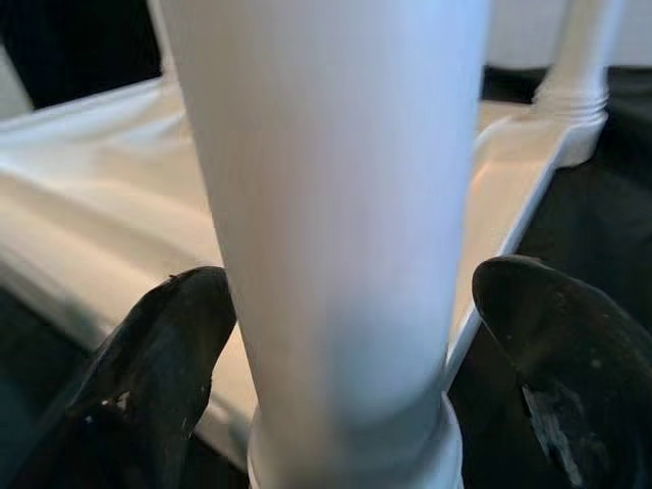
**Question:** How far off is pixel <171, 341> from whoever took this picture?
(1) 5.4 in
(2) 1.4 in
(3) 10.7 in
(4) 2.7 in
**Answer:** 4

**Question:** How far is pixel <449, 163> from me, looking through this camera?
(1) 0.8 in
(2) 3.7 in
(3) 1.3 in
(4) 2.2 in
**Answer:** 4

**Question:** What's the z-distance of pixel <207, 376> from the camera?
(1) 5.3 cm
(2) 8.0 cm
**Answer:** 2

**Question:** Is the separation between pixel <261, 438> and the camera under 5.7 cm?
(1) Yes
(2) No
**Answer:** 2

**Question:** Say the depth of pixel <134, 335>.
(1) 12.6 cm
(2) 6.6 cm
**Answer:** 2

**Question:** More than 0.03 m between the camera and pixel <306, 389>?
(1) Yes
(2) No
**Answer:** 1

